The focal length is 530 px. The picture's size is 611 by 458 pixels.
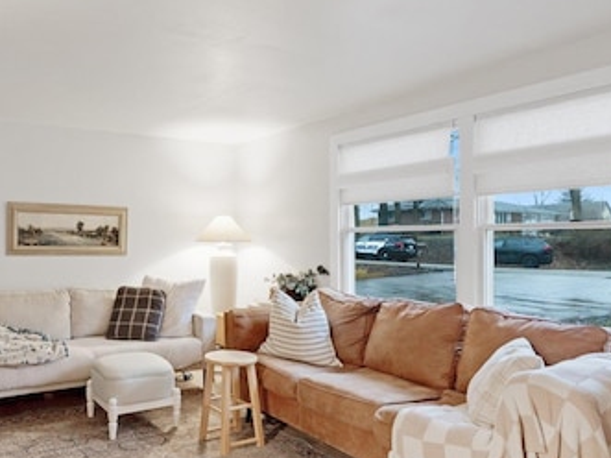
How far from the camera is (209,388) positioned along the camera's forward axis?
10.7ft

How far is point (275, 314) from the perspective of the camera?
12.1ft

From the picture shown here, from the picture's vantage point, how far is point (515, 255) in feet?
11.9

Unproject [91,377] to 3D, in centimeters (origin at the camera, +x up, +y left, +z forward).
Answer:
(-106, 152, 347)

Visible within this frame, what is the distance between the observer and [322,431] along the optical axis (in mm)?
3013

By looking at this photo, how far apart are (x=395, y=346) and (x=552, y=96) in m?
1.66

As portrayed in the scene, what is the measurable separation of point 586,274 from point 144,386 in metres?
2.71

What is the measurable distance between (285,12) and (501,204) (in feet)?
6.29

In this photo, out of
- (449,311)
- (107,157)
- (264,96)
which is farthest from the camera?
(107,157)

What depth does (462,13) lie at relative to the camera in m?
2.74

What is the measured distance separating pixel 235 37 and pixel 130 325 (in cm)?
259

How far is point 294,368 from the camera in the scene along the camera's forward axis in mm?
3335

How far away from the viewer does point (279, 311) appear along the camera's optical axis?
3686 mm

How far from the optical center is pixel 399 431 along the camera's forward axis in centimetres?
245

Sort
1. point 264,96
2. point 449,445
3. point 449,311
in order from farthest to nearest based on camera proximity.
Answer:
point 264,96, point 449,311, point 449,445

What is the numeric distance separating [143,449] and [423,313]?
191cm

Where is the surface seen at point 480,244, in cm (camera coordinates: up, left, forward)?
(-11, -107, 370)

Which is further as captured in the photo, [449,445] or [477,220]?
[477,220]

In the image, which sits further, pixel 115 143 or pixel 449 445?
pixel 115 143

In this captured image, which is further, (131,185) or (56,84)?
(131,185)

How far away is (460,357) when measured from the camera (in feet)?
10.3

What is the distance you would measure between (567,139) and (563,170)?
0.17m

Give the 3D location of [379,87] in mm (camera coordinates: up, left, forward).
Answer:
(961, -461, 3869)
